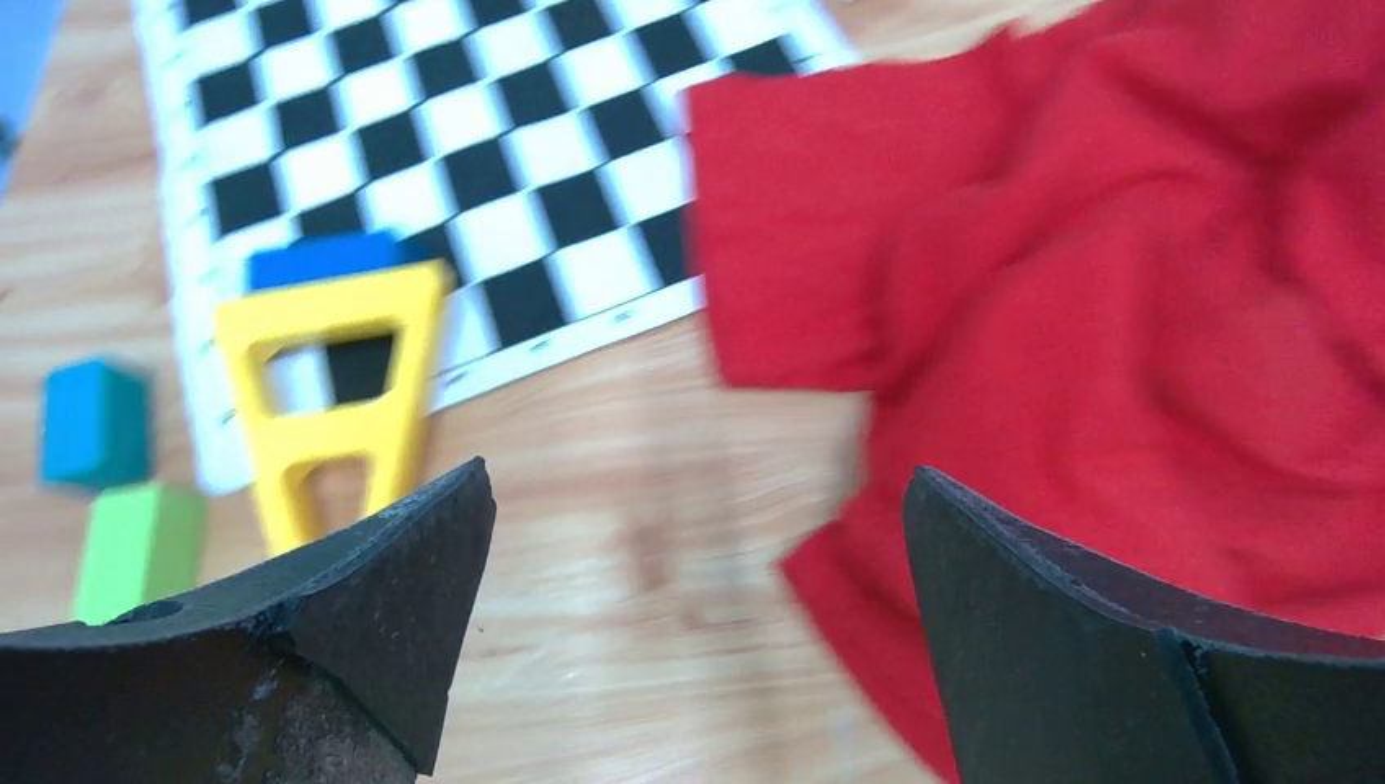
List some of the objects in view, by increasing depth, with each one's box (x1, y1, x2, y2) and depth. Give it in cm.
- red cloth: [689, 0, 1385, 781], 23.1 cm
- green block: [73, 482, 206, 626], 26.1 cm
- blue block: [39, 358, 154, 492], 27.9 cm
- yellow plastic letter A: [214, 260, 449, 557], 28.2 cm
- blue block: [248, 232, 407, 291], 28.9 cm
- black and white checkerboard: [134, 0, 854, 492], 34.1 cm

